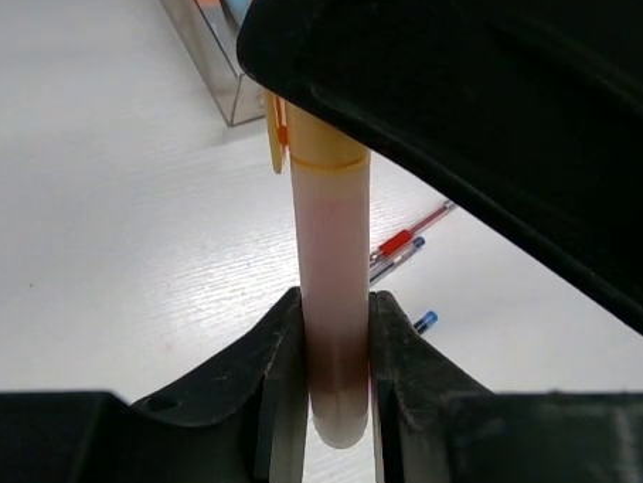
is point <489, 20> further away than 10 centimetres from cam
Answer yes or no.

no

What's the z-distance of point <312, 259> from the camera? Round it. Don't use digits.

eleven centimetres

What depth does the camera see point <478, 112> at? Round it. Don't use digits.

seven centimetres

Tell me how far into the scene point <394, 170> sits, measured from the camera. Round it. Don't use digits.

forty-seven centimetres

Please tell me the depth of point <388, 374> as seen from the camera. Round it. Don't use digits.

nine centimetres

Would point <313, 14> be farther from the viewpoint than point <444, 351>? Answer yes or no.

no

